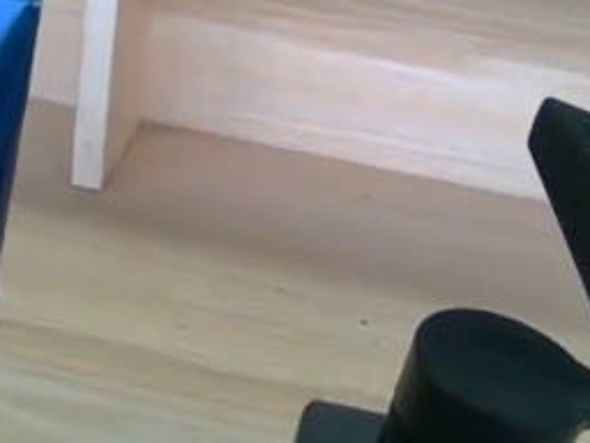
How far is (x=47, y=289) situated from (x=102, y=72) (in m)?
0.122

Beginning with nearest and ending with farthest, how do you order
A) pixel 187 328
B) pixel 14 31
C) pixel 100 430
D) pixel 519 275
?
pixel 14 31 < pixel 100 430 < pixel 187 328 < pixel 519 275

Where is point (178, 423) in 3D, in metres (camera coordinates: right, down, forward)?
(-0.046, 0.079, 0.298)

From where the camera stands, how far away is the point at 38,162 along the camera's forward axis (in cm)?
43.2

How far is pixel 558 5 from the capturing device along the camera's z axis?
43.9 centimetres

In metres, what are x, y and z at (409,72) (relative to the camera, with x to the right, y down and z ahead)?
(0.068, -0.090, 0.464)

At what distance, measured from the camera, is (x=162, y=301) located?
35.1cm

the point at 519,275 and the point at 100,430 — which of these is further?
the point at 519,275

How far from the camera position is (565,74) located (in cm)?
45.9

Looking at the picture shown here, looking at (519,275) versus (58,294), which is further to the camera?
(519,275)

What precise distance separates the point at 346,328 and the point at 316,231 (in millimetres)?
75

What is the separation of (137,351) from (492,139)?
0.269 m

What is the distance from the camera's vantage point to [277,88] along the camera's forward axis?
47.7cm

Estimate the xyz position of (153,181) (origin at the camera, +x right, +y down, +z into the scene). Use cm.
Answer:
(-8.3, -2.3, 43.4)

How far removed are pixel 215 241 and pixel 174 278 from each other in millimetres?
39

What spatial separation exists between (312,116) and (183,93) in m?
0.085

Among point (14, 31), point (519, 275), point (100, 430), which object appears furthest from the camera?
point (519, 275)

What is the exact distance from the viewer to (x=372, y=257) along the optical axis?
0.412m

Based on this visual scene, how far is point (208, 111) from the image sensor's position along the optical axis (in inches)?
19.25

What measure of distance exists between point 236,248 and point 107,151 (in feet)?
0.308

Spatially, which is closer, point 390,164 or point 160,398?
point 160,398

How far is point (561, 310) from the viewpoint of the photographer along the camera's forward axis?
1.343ft

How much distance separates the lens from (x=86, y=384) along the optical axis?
30.1cm
